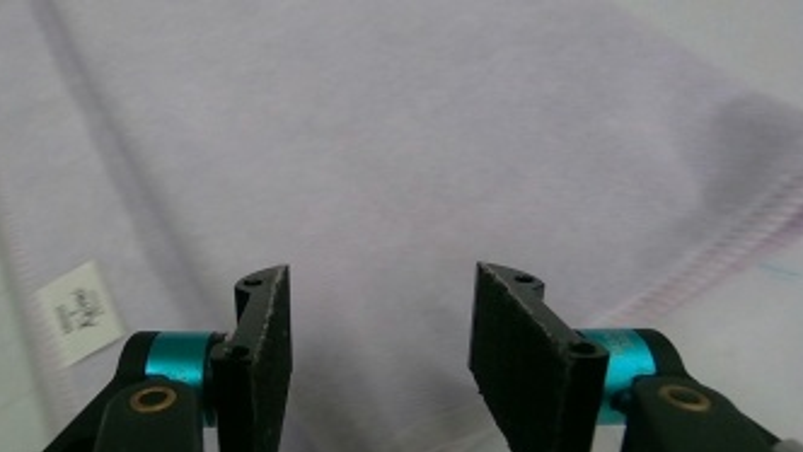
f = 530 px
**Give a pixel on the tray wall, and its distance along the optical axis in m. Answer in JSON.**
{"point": null, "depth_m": null}

**Can you see a label? Answer in JSON.**
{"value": true}

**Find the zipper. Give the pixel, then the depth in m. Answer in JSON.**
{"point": null, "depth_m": null}

